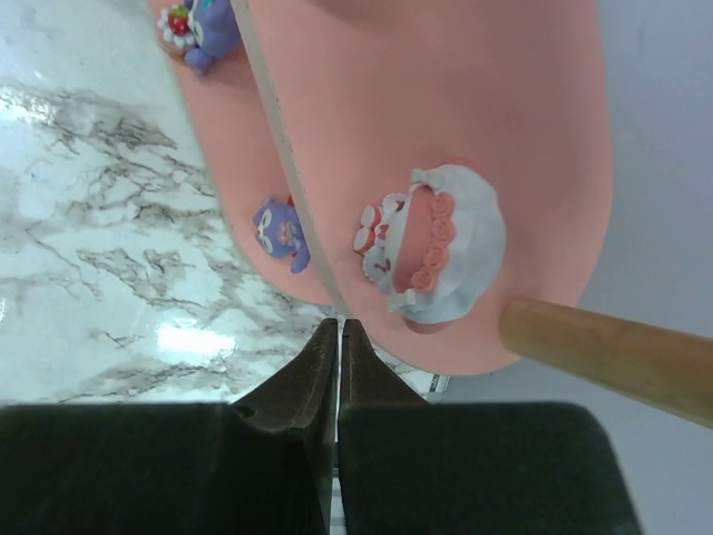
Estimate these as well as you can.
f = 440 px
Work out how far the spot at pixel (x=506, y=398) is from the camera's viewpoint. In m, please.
Approximately 0.440 m.

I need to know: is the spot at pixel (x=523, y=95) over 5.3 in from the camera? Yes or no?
Yes

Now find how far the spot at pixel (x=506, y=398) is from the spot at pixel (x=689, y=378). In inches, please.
My estimate is 12.4 in.

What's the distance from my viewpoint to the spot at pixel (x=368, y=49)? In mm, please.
The camera is 166 mm from the spot at pixel (x=368, y=49).

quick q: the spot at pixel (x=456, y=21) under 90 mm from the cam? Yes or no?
No

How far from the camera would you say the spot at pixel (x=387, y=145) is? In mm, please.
The spot at pixel (x=387, y=145) sits about 176 mm away.

